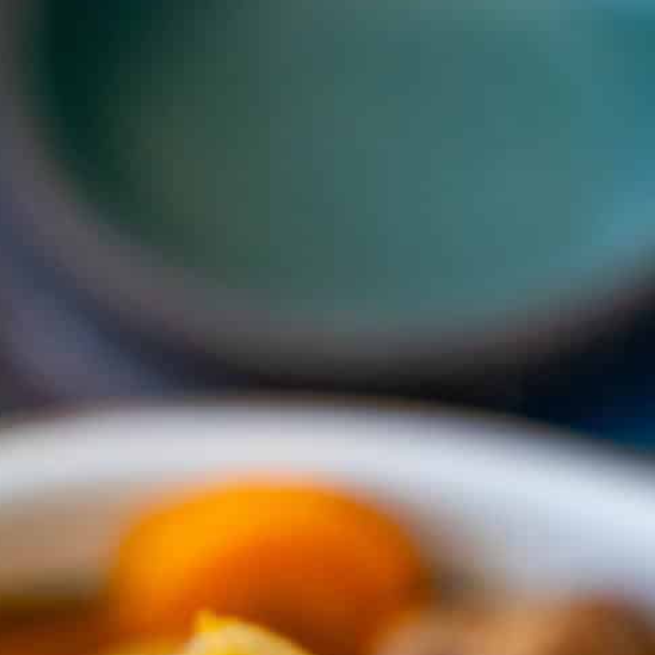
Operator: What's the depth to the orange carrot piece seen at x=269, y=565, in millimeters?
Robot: Approximately 346 millimeters
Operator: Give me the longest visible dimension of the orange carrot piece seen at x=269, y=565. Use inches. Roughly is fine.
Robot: Approximately 1 inch
